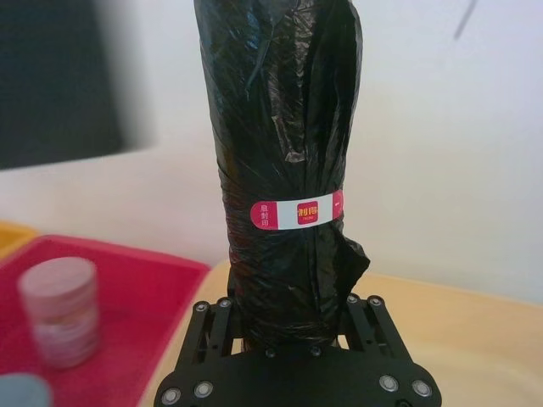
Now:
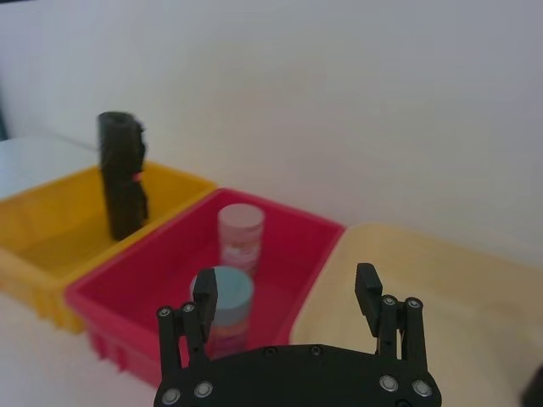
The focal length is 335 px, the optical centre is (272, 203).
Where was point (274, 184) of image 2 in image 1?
[126, 218]
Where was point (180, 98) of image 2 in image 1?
out of view
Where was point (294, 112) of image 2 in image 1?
[136, 129]
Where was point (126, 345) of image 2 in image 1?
out of view
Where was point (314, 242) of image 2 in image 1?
[174, 290]
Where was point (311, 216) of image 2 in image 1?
[167, 257]
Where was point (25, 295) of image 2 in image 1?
out of view
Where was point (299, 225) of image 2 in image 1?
[152, 271]
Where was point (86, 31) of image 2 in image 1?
out of view
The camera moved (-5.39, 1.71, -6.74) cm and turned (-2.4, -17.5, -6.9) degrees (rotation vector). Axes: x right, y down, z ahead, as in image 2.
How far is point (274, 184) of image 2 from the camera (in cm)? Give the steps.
Match in image 1: (126, 218)
Lens distortion: small
With the camera's turn undone = (126, 218) rotated by (2.4, 17.5, 6.9) degrees = (236, 193)
Parallax in x = 236 − 274 = -38 px
Pixels from centre = 236 − 272 = -36 px
Depth = (focal length × move right − pixels from centre × move ahead) ÷ parallax = (335 × (-5.39) − (-36) × (-6.74)) ÷ (-38) = (-1805.65 − 242.64) ÷ (-38) = -2048.29 ÷ (-38) = 53.9 cm
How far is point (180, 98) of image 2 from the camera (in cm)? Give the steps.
Match in image 1: out of view, so can't triangulate
Depth by eye ≈ 54.1 cm
